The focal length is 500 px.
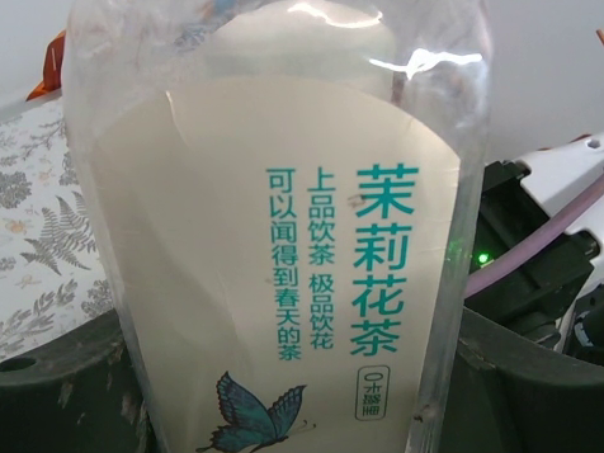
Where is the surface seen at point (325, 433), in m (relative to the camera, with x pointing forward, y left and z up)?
(0.076, -0.003, -0.031)

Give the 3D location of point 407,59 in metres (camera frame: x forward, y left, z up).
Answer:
(0.057, -0.012, 0.019)

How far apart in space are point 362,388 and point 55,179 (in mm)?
592

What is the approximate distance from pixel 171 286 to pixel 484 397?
0.045 metres

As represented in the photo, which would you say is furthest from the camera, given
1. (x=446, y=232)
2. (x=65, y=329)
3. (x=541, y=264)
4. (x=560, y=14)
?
(x=560, y=14)

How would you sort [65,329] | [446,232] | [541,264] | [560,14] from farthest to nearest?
[560,14], [65,329], [541,264], [446,232]

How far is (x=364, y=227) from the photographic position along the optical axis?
61 mm

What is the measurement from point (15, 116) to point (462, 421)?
70.1 centimetres

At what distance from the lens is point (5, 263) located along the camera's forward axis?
0.492 metres

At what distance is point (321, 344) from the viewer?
0.225 ft

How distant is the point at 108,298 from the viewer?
49.7cm

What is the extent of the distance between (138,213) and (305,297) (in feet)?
0.077

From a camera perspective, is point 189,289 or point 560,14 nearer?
point 189,289

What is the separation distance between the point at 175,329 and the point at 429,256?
36mm

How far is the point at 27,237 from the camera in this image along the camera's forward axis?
51.7 centimetres

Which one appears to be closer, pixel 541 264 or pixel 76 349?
pixel 76 349

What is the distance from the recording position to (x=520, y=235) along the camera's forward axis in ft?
0.745

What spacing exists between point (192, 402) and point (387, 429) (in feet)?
0.098

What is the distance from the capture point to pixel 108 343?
0.283ft

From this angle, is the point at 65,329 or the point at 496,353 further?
the point at 65,329

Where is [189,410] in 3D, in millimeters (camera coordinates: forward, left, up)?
(76, 17, -28)

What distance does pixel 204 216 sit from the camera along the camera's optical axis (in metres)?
0.060

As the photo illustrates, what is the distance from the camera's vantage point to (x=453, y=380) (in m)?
0.083
